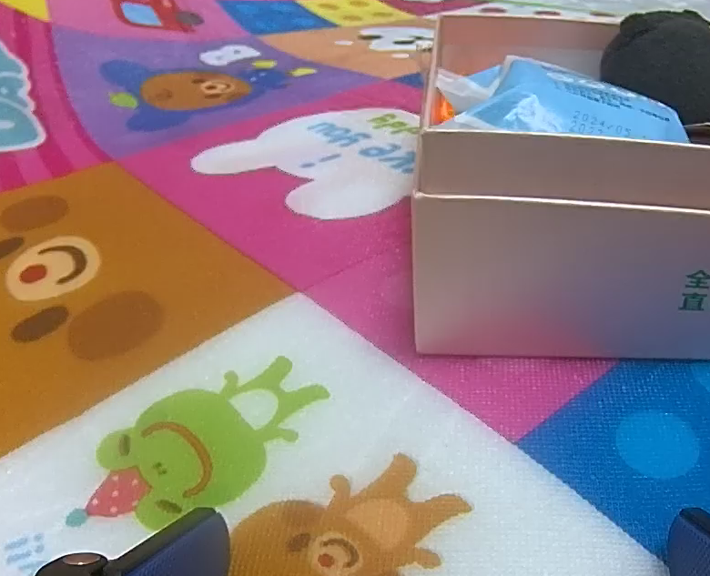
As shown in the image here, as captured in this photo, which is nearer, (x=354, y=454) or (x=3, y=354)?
(x=354, y=454)

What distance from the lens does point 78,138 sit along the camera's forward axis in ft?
1.27

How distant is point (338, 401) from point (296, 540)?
0.155 feet

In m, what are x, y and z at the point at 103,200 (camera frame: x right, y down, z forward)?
(-0.124, -0.044, 0.317)

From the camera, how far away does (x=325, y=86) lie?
0.46m

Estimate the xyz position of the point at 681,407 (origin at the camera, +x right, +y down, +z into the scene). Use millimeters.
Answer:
(89, 32, 171)

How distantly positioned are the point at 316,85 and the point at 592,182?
0.33m

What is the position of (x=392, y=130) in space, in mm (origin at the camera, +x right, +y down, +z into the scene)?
(19, -87, 369)

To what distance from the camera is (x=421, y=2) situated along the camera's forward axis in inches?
28.93

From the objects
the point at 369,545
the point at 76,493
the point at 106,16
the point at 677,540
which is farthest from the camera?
the point at 106,16

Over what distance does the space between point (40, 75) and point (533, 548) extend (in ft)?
1.41

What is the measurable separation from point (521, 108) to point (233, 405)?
4.47 inches

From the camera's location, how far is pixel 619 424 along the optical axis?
0.17 metres

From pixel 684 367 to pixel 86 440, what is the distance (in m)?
0.17

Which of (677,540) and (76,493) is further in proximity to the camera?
(76,493)

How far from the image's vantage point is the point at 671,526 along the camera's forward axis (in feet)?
0.45

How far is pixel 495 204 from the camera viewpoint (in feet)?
0.55

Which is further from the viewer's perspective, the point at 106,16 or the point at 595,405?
the point at 106,16

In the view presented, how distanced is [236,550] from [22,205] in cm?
24.6

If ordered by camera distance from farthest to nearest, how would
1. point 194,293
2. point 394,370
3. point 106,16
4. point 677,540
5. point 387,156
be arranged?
point 106,16 → point 387,156 → point 194,293 → point 394,370 → point 677,540

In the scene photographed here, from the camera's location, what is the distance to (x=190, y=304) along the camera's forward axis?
234mm

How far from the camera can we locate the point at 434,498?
0.502 feet

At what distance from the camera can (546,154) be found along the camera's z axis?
160 mm
